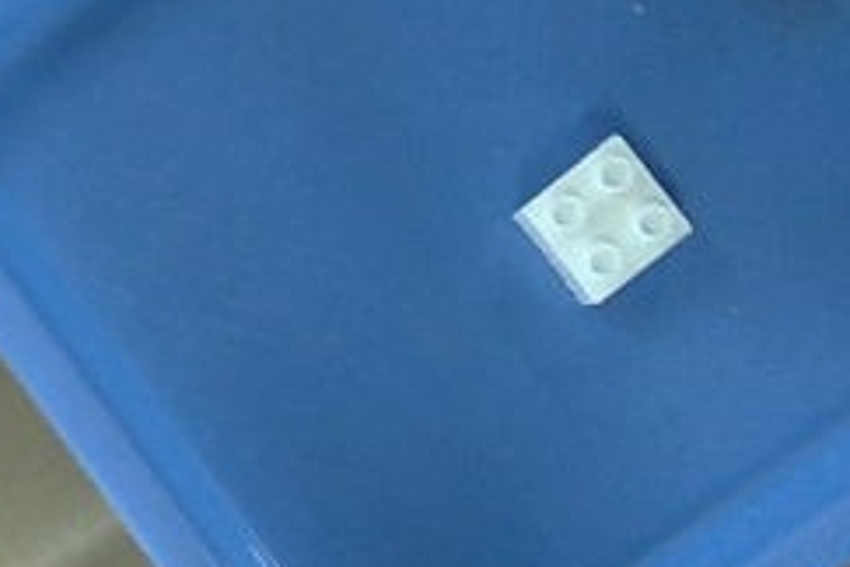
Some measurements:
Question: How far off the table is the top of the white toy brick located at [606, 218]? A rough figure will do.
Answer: 24 millimetres

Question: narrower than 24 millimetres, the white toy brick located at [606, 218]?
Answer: no

